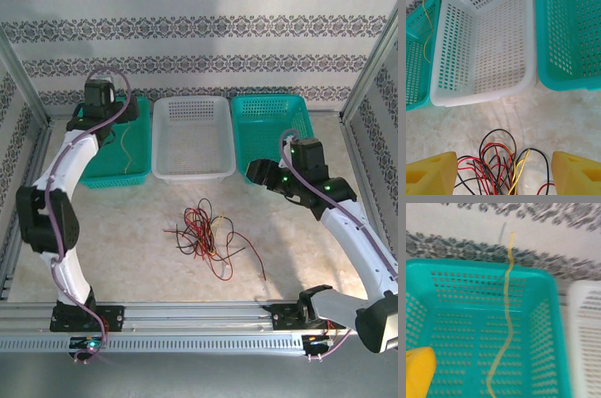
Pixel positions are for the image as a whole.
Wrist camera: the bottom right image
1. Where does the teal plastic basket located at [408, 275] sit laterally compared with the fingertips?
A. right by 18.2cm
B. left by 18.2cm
B
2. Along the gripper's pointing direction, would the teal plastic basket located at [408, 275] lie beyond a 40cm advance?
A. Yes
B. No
B
